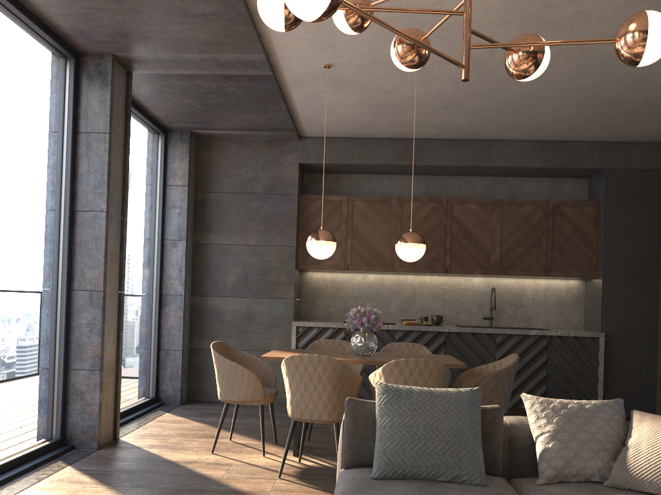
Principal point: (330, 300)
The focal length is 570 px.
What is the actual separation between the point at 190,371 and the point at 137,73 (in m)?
3.26

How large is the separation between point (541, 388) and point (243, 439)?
335 cm

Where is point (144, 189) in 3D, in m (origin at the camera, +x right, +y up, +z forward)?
(-1.88, 1.12, 5.79)

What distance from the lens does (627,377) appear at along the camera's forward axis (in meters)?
6.21

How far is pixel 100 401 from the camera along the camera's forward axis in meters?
4.31

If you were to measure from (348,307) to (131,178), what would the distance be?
113 inches

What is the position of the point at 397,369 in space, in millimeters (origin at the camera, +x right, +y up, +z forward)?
(424, -445, 3620)

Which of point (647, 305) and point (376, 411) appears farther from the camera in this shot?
point (647, 305)

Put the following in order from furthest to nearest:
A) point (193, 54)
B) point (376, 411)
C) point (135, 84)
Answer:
point (135, 84)
point (193, 54)
point (376, 411)

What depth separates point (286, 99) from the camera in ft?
17.4

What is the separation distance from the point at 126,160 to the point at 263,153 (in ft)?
7.01

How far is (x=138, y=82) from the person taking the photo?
16.0 ft

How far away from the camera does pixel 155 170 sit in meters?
6.06

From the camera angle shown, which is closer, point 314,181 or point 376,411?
point 376,411

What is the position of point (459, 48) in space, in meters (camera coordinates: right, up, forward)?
(0.94, 1.83, 4.15)

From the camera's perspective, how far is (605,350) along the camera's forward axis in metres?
6.23

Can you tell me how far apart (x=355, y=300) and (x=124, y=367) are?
279 centimetres

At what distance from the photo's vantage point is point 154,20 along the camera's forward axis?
3.79m

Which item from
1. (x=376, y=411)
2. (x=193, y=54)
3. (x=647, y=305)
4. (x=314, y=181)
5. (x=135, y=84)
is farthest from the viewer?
(x=314, y=181)

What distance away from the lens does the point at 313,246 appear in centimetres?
440

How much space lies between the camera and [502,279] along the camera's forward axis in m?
6.80

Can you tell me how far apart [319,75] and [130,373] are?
3.30 meters

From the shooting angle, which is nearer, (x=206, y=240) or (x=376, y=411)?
(x=376, y=411)
